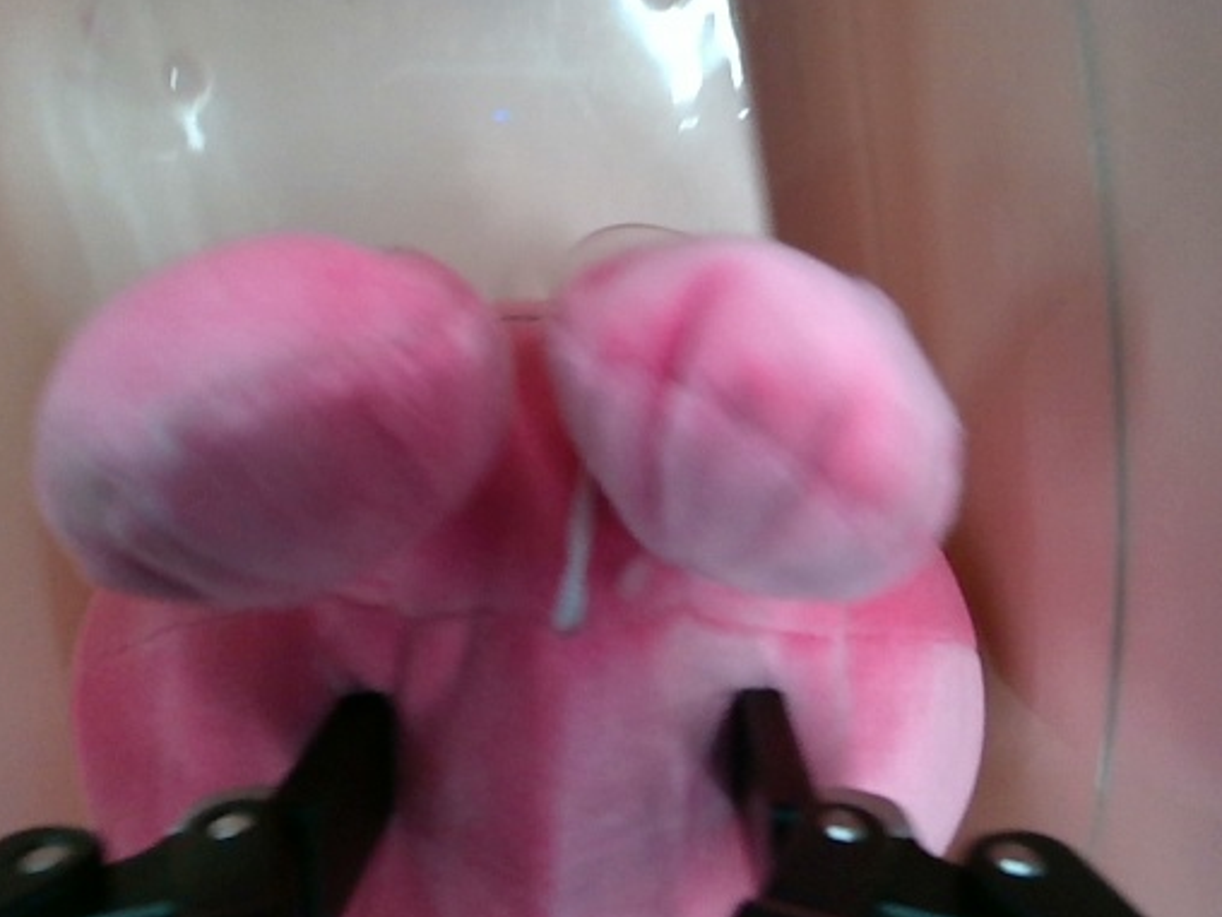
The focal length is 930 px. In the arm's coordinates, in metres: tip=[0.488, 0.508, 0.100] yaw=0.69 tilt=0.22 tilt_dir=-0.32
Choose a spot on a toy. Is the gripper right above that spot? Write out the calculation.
Toy: pixel (578, 639)
Spot straight below the gripper: (570, 737)
Error right in the image ≈ 0.001 m
Error up in the image ≈ 0.024 m
Image right, in the arm's axes = (cos(yaw), sin(yaw)) = (cos(0.69), sin(0.69)) = (0.771, 0.637)
Image up, in the arm's axes = (-sin(yaw), cos(yaw)) = (-0.637, 0.771)
Move = error right · image right + error up · image up = 0.001 · (0.771, 0.637) + 0.024 · (-0.637, 0.771) = (-0.015, 0.019) m
Target = tip + move = (0.488, 0.508) + (-0.015, 0.019) = (0.473, 0.527) m
Length of the move = √((-0.015)² + 0.019²) = 0.024 m
Lined up (within 0.02 m)? 0.024 ≥ 0.02, so no
